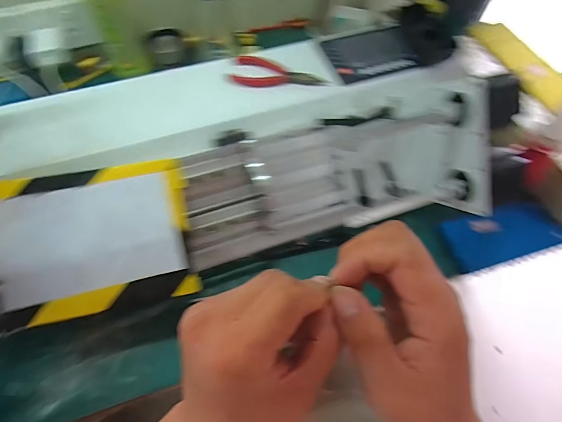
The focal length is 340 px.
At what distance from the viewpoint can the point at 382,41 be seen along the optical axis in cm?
47.4

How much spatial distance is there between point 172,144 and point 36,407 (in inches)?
13.07

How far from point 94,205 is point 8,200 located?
7.8 cm

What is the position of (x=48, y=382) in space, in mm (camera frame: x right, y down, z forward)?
(-266, 196, 385)

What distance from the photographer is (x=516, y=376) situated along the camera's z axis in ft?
3.553

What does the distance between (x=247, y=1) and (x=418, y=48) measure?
0.863 ft

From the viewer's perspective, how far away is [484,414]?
105.5 cm

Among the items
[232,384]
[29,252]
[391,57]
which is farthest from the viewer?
[391,57]

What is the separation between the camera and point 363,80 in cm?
44.2

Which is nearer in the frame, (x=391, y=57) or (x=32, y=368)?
(x=32, y=368)

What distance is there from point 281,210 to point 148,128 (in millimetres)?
187

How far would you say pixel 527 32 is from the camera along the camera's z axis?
1.664m

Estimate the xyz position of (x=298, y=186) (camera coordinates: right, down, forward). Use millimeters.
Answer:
(23, -32, 432)

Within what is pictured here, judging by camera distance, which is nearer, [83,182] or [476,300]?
[83,182]

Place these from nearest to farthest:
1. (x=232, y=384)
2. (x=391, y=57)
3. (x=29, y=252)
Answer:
(x=232, y=384) → (x=29, y=252) → (x=391, y=57)

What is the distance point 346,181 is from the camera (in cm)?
43.4

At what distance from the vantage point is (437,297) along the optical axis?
0.189m

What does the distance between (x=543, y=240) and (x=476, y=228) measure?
96 mm

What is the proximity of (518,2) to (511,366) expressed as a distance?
64.14 inches

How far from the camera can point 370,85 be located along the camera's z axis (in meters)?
0.438

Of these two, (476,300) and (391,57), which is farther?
(476,300)

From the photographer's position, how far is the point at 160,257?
1.180 feet

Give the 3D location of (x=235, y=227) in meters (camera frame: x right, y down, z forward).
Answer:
(-0.057, 0.020, 0.418)
